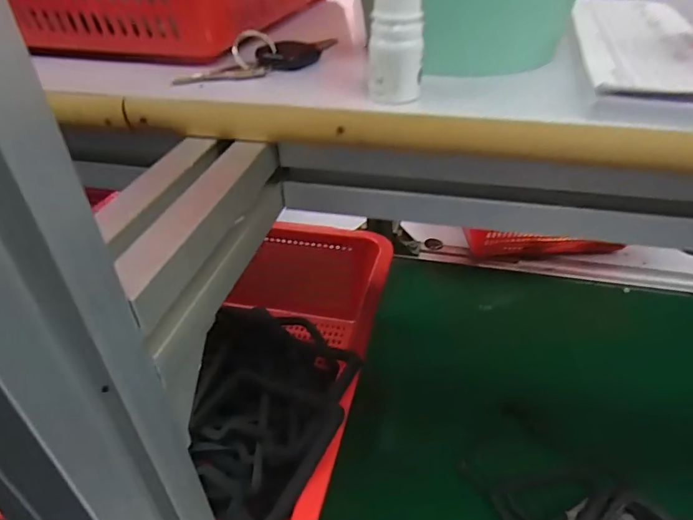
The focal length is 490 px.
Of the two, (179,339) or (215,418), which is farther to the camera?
(215,418)

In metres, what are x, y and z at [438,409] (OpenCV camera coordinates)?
(0.160, 0.259, 0.856)

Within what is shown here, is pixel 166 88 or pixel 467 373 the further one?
pixel 467 373

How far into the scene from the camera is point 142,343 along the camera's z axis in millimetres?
147

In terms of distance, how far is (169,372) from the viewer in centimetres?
16.5

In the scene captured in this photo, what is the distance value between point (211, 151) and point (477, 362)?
0.73 metres

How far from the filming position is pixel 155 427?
161 millimetres

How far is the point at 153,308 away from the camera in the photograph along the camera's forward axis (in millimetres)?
150

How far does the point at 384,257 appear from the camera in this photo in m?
0.55

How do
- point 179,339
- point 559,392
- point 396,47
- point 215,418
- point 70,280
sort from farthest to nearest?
point 559,392 > point 215,418 > point 396,47 > point 179,339 > point 70,280

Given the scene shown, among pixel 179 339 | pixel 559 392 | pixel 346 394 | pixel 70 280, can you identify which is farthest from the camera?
pixel 559 392

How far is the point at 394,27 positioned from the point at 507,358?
0.73 meters

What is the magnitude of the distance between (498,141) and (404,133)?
3.7 centimetres

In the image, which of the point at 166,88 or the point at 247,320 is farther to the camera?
the point at 247,320

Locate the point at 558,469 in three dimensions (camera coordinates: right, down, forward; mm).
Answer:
(329, 326, 766)

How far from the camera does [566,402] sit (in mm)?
788

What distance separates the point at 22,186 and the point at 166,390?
8.6 centimetres

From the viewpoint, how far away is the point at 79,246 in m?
0.12

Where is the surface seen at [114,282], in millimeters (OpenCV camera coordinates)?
(-62, 6, 132)

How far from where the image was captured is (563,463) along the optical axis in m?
0.77

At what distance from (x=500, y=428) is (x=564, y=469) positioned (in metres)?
0.11

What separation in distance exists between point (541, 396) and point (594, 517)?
416 millimetres

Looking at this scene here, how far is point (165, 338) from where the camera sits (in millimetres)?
159
